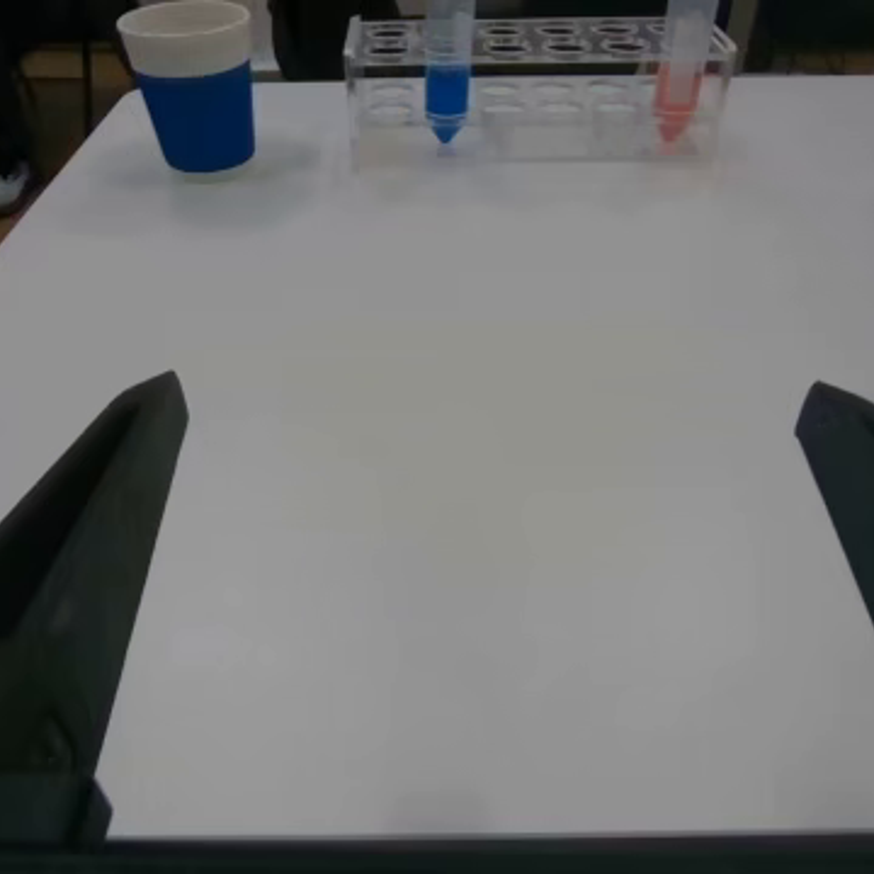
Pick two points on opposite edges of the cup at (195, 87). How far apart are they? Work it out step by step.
Actual size ≈ 6.4 cm
Edge pixels: (142, 91), (251, 83)
Size in the image = √((251 − 142)² + (91 − 83)²) = 109 px
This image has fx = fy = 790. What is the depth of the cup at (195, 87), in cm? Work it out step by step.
Distance = focal length × actual size / size in the image = 790 × 6.4 / 109 = 46.4 cm
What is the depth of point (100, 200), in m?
0.483
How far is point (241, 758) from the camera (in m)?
0.228
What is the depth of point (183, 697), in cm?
24.3
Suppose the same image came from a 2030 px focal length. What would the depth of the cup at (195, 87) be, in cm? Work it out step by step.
Distance = focal length × actual size / size in the image = 2030 × 6.4 / 109 = 119.2 cm
